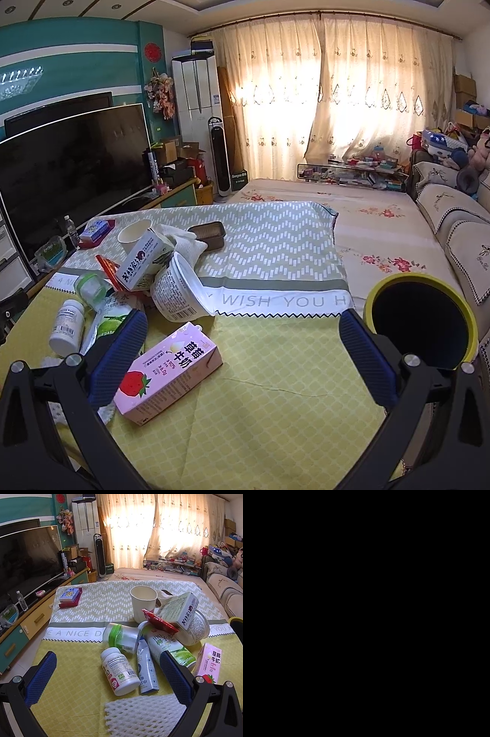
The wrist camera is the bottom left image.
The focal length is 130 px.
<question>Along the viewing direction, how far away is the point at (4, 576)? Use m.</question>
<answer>It's about 0.866 m away.</answer>
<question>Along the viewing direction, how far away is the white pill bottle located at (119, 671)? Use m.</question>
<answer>It's about 0.187 m away.</answer>
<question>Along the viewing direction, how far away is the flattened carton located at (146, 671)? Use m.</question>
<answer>It's about 0.209 m away.</answer>
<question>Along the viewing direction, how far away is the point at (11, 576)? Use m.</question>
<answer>It's about 0.976 m away.</answer>
